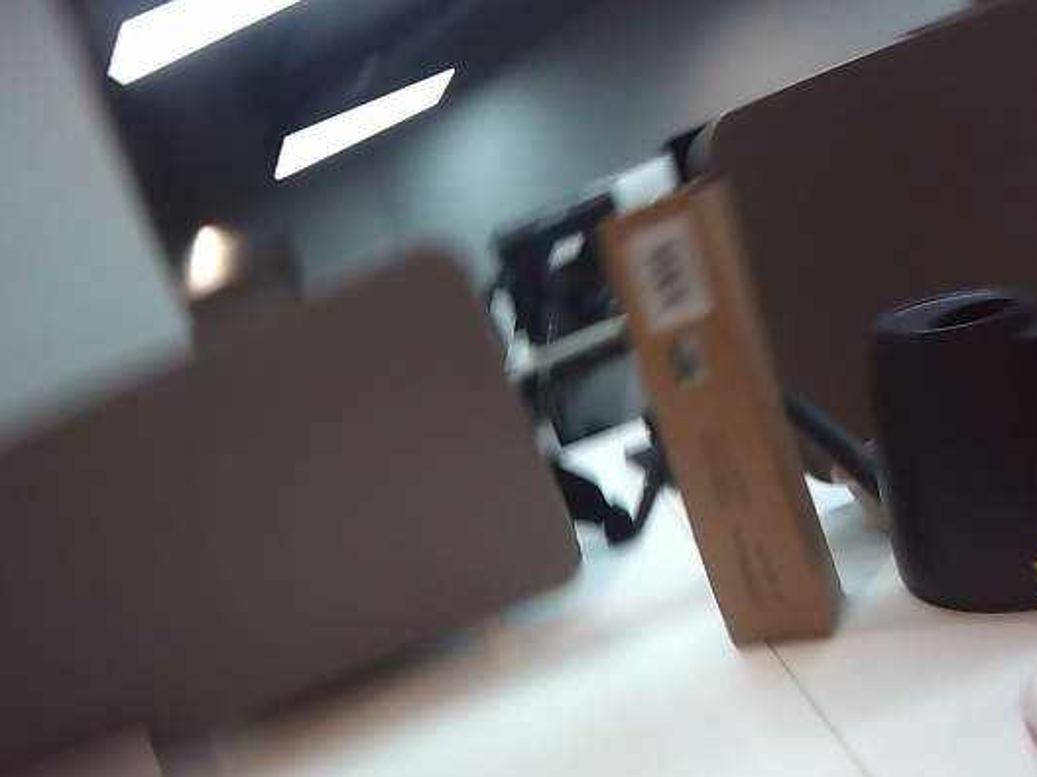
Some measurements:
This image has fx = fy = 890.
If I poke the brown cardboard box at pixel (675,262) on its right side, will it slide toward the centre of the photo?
yes
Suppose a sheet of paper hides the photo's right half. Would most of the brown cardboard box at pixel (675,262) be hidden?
yes
